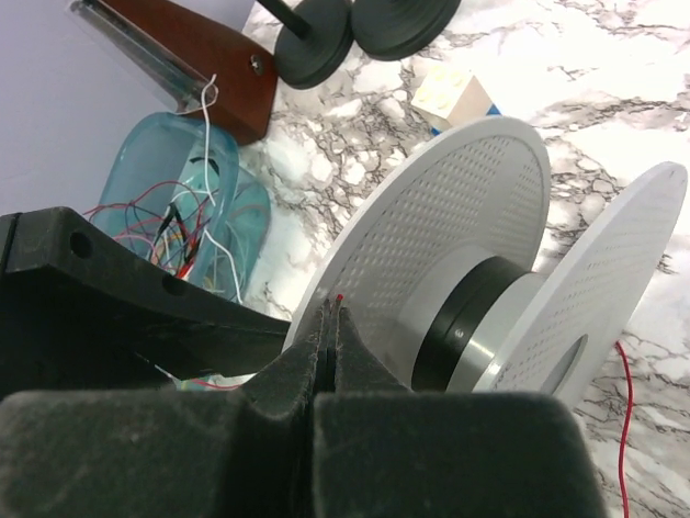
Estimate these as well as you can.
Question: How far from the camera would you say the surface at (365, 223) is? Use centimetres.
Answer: 14.6 cm.

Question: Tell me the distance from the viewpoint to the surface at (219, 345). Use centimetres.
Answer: 15.8 cm.

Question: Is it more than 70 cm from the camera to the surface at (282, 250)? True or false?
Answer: False.

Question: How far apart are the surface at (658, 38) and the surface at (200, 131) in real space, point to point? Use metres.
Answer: 0.378 m.

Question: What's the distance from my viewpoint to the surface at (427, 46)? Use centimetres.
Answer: 38.5 cm.

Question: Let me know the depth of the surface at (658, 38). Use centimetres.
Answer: 27.4 cm.

